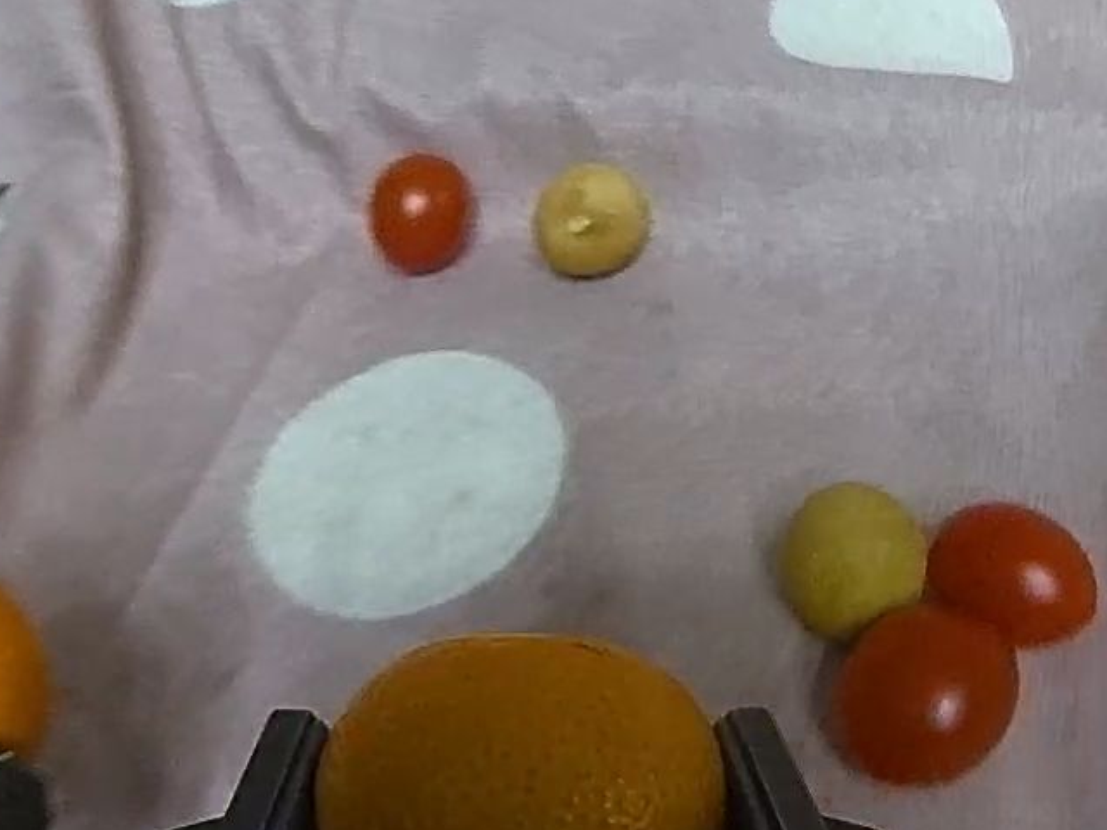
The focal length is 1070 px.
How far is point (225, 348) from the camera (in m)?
0.264
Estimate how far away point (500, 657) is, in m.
0.108
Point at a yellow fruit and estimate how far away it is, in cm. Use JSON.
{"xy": [588, 218], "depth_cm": 23.9}
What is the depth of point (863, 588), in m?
0.168
